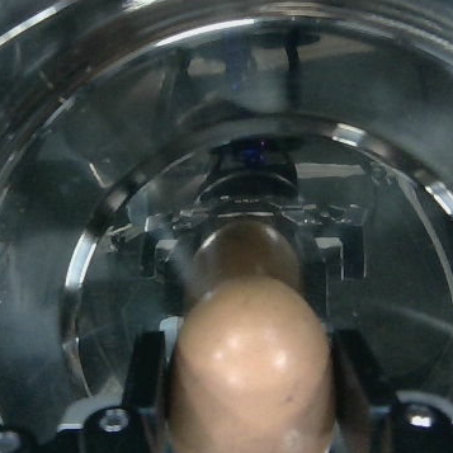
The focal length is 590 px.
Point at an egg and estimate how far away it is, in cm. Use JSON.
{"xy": [251, 392], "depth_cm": 12.3}
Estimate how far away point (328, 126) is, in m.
0.177
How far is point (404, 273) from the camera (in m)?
0.184
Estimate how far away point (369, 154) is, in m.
0.178
